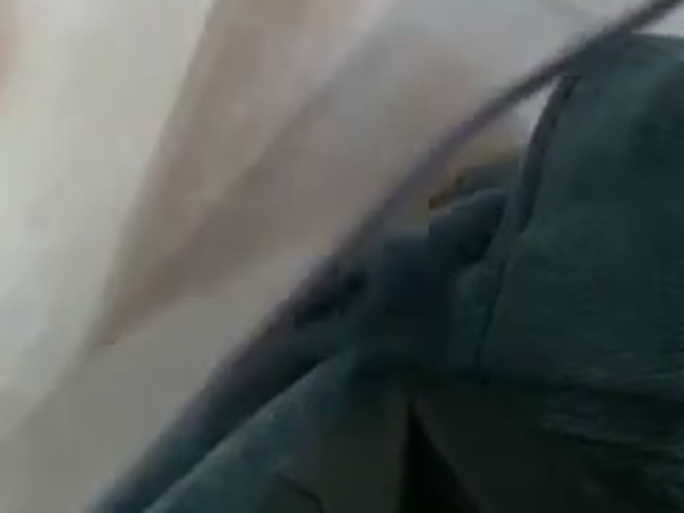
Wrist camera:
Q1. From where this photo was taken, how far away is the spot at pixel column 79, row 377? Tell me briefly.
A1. Approximately 20.3 cm.

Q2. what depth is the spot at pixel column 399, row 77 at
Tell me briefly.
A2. About 19.8 cm from the camera.

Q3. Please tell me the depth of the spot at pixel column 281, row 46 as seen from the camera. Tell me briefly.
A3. Somewhere near 18.9 cm.

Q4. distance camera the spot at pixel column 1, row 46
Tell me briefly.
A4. The camera is 17.5 cm from the spot at pixel column 1, row 46.

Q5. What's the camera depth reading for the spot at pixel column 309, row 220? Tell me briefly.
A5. Somewhere near 20.4 cm.

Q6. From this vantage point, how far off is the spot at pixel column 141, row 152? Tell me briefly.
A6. The spot at pixel column 141, row 152 sits about 19.0 cm away.

